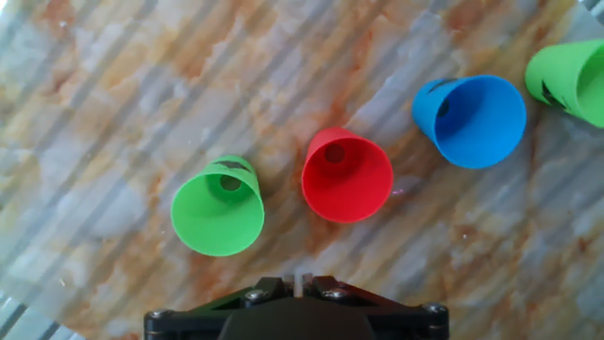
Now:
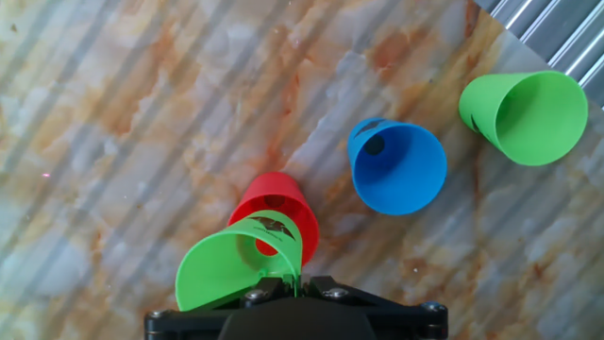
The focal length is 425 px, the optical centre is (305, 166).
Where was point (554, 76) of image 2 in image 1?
out of view
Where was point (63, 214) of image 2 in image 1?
[125, 155]
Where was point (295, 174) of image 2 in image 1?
[357, 131]
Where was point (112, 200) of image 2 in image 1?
[176, 144]
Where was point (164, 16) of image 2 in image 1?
out of view
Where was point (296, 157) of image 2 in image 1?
[360, 114]
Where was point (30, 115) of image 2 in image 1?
[103, 51]
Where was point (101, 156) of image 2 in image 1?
[169, 98]
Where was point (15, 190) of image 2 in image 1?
[80, 126]
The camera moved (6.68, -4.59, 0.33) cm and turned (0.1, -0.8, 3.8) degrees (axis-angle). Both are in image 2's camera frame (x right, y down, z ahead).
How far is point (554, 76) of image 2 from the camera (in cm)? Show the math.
In image 1: out of view, so can't triangulate
Depth by eye ≈ 33.1 cm
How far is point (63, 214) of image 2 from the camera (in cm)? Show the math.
In image 1: (125, 155)
Lens distortion: small
Without the rotation = (125, 155) rotated by (-0.1, 0.8, -3.8) degrees = (132, 167)
Disparity in x = 132 - 63 = 69 px
Pixels from centre = 132 - 305 = -173 px
Depth = (focal length × move right - pixels from centre × move ahead) / disparity = (425 × 6.68 - (-173) × 0.33) / 69 = (2839 - (-57.09)) / 69 = 2896.09 / 69 = 42.0 cm
